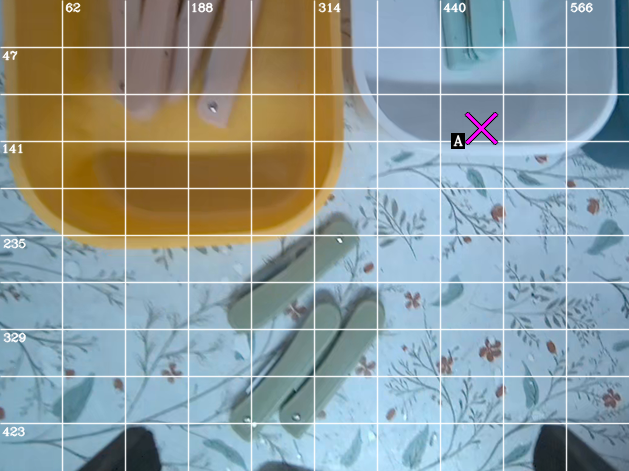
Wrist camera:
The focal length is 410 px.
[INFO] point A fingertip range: 24.5 centimeters
